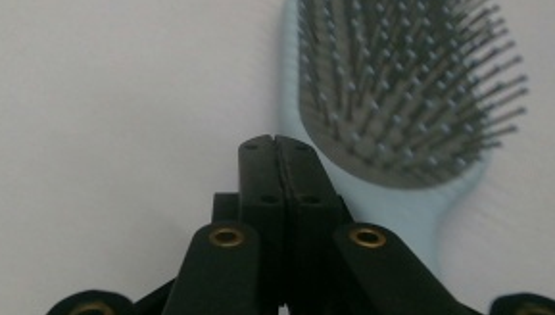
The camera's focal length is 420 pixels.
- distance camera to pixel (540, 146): 17.5 centimetres
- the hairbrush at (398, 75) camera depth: 15.8 centimetres
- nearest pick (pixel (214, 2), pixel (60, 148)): pixel (60, 148)
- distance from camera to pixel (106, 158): 14.5 centimetres
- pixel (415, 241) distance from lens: 12.2 centimetres
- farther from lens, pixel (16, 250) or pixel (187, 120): pixel (187, 120)
